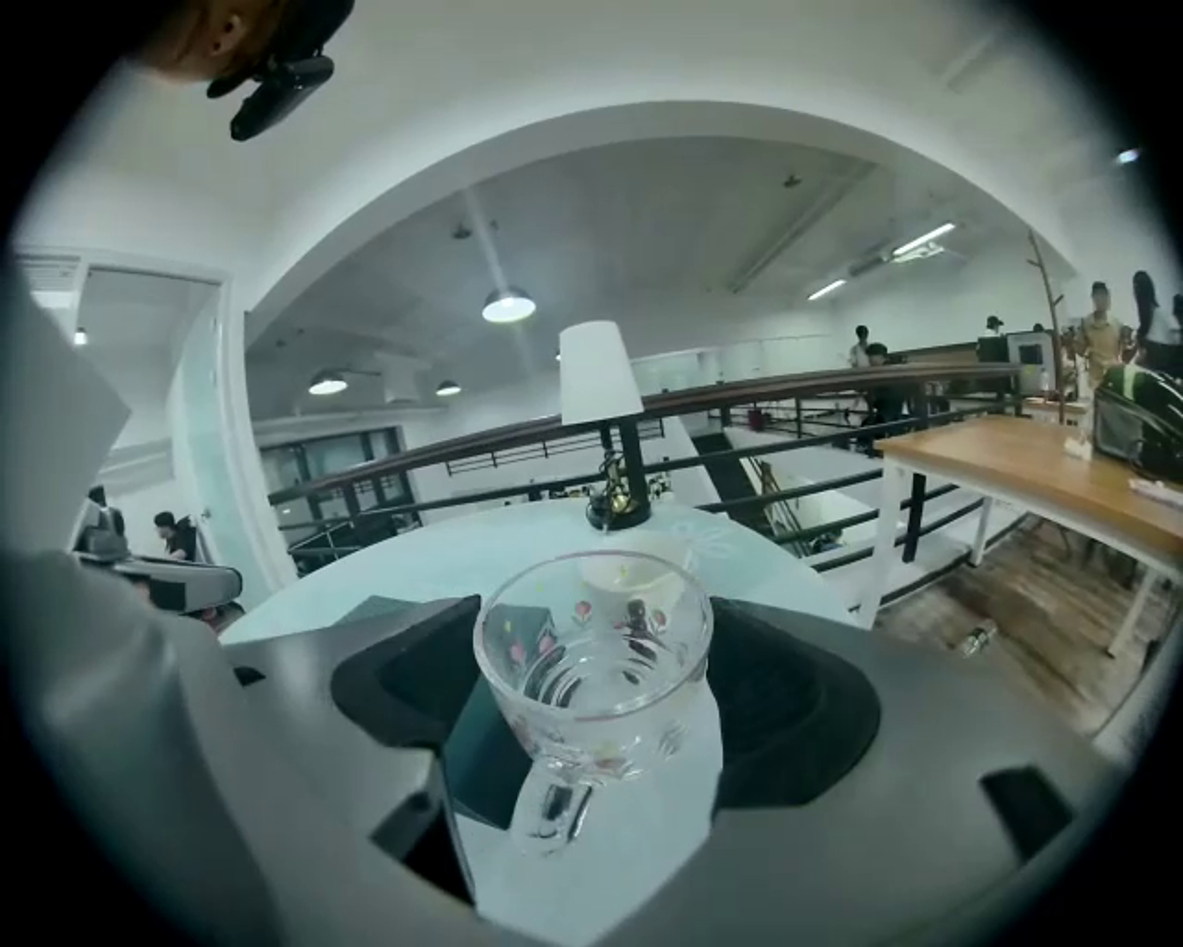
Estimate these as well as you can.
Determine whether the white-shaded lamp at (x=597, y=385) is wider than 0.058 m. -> Yes.
